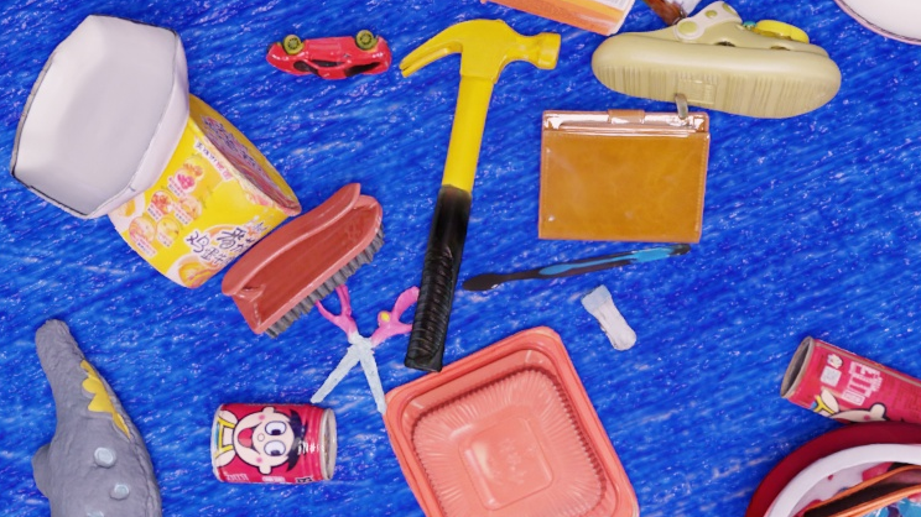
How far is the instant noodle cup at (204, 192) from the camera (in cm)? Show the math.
Edges: (189, 96), (301, 209)
Physical span parallel to the image plane ≈ 13.1 cm
Span in pixels = √((301 − 189)² + (209 − 96)²) = 159 px
Focal length ≈ 1140 px
Depth = focal length × physical span / span in pixels = 1140 × 13.1 / 159 = 93.9 cm
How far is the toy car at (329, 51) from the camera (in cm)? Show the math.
Edges: (267, 59), (391, 51)
Physical span parallel to the image plane ≈ 10.5 cm
Span in pixels = √((391 − 267)² + (59 − 51)²) = 124 px
Depth = focal length × physical span / span in pixels = 1140 × 10.5 / 124 = 96.5 cm
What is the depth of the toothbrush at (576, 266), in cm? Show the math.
Edges: (462, 285), (690, 248)
Physical span parallel to the image plane ≈ 19.1 cm
Span in pixels = √((690 − 462)² + (285 − 248)²) = 231 px
Depth = focal length × physical span / span in pixels = 1140 × 19.1 / 231 = 94.3 cm
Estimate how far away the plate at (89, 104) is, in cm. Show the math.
Edges: (152, 25), (61, 208)
Physical span parallel to the image plane ≈ 16.7 cm
Span in pixels = √((152 − 61)² + (208 − 25)²) = 204 px
Depth = focal length × physical span / span in pixels = 1140 × 16.7 / 204 = 93.3 cm
